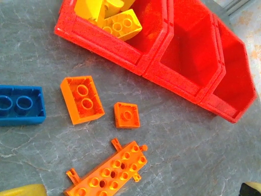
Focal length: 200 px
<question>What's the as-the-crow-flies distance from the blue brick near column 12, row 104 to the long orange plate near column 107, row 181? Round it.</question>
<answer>11 cm</answer>
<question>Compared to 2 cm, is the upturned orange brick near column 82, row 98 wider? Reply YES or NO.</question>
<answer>YES</answer>
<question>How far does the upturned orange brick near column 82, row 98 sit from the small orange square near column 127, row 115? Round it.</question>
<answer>7 cm</answer>
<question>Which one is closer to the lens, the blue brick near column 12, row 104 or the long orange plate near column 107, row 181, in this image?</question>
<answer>The blue brick</answer>
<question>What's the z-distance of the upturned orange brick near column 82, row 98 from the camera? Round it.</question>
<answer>22 cm</answer>
